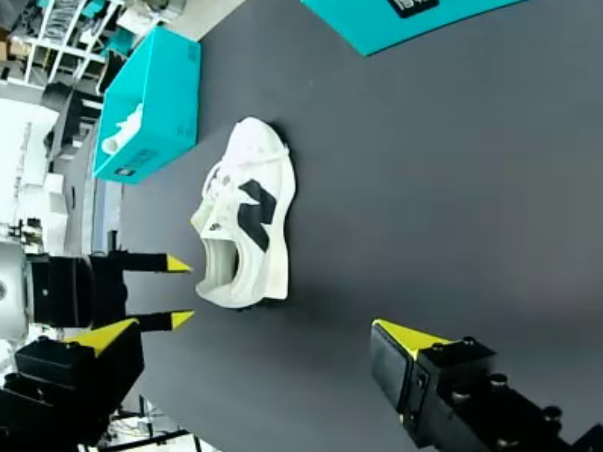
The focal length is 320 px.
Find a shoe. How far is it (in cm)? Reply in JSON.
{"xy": [238, 222], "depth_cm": 41.8}
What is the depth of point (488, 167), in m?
0.268
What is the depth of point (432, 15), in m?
0.291
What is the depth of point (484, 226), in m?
0.267
